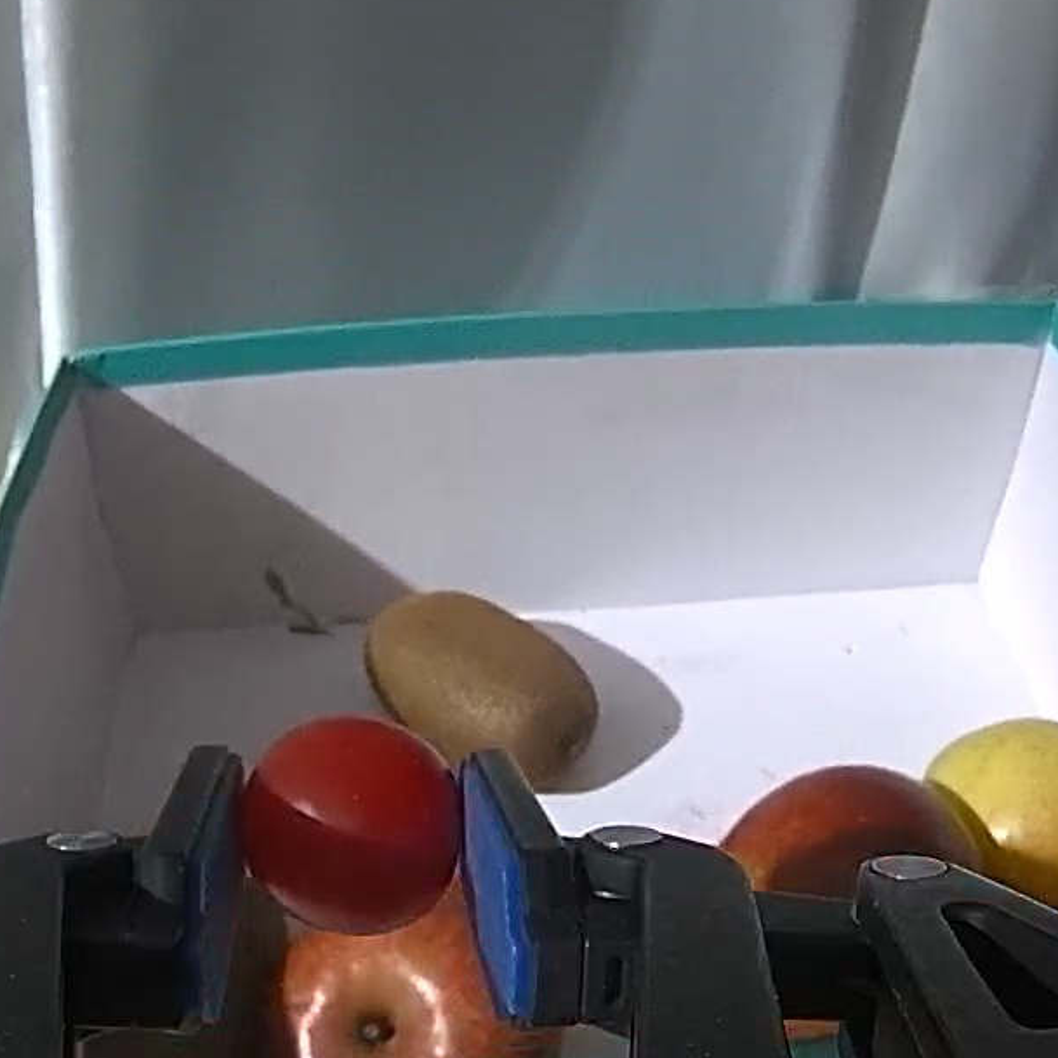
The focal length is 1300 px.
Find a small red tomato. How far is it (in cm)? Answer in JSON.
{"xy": [348, 824], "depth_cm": 13.7}
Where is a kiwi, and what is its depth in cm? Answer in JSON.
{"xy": [480, 683], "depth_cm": 33.8}
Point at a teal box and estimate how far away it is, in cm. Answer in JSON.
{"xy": [563, 334], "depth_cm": 34.0}
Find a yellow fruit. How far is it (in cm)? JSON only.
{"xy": [1053, 819], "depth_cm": 26.3}
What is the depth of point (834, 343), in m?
0.34
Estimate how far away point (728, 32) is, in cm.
44.5
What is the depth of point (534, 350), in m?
0.34
